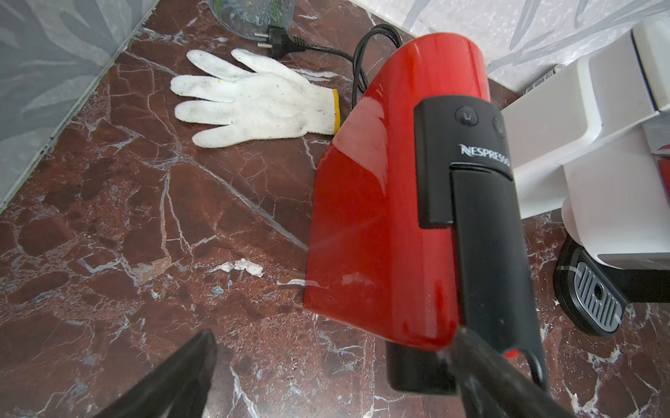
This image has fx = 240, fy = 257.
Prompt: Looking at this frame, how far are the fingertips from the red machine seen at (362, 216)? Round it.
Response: About 9 centimeters

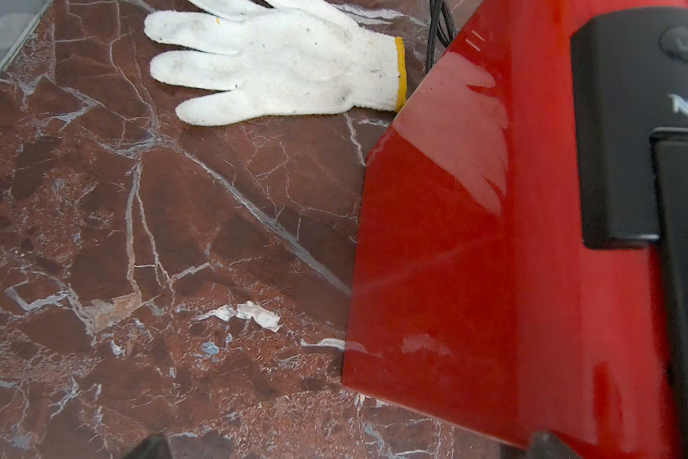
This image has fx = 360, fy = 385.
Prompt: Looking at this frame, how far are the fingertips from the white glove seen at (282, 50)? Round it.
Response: About 29 centimeters

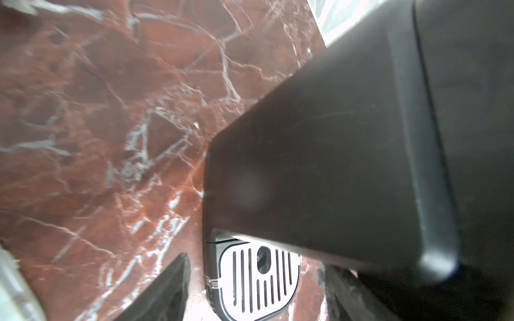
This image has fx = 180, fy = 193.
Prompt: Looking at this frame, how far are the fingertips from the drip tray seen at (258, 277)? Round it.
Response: About 10 centimeters

